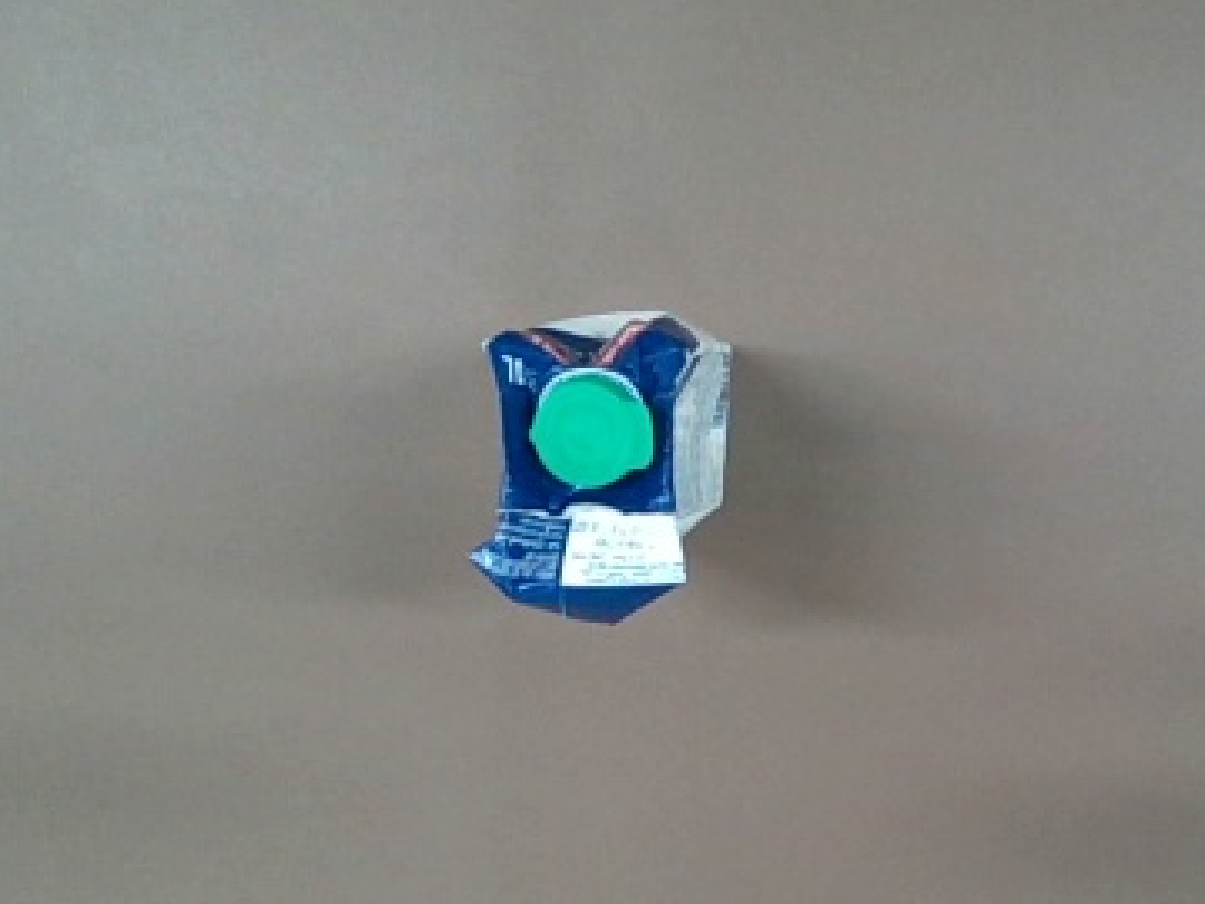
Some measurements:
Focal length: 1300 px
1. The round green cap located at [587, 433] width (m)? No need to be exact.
Roughly 0.03m.
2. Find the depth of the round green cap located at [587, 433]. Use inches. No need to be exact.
Roughly 15in.
